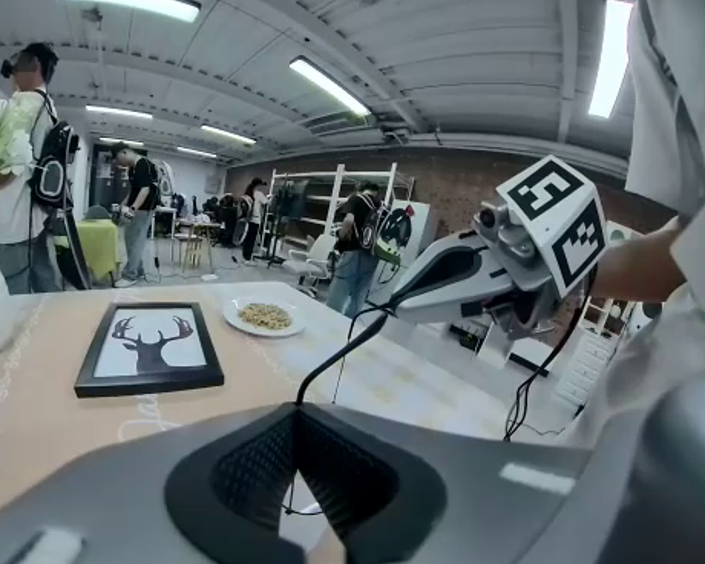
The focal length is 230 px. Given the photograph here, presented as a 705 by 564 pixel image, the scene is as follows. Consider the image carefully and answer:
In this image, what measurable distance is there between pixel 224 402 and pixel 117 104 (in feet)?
18.645

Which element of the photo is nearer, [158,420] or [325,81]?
[158,420]

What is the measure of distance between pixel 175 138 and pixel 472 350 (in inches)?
288.96

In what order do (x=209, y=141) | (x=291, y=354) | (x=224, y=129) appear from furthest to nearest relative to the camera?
(x=209, y=141) > (x=224, y=129) > (x=291, y=354)

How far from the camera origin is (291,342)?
0.350 metres

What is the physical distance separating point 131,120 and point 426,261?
647.2cm

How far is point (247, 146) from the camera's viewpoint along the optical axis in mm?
4904

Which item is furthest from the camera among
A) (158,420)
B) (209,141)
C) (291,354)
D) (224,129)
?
(209,141)

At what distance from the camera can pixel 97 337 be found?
169 mm

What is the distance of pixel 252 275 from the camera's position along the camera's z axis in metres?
3.333

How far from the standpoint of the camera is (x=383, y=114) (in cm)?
341.0

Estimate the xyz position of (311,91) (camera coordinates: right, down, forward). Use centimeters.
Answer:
(-45.5, -289.3, 290.0)

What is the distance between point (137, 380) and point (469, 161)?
4091mm

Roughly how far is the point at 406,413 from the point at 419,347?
242.3cm

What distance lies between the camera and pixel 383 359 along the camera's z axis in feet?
1.252

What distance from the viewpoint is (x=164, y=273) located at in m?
2.411

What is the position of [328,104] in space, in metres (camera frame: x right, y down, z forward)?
(-0.247, -2.902, 3.276)

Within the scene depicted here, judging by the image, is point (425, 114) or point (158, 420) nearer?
point (158, 420)

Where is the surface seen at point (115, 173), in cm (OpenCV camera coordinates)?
(-531.7, -270.0, 330.2)

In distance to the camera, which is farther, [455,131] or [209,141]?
[209,141]

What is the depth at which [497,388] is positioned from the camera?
2.083m

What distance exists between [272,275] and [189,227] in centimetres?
155.3

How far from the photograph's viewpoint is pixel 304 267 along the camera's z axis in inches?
119.08
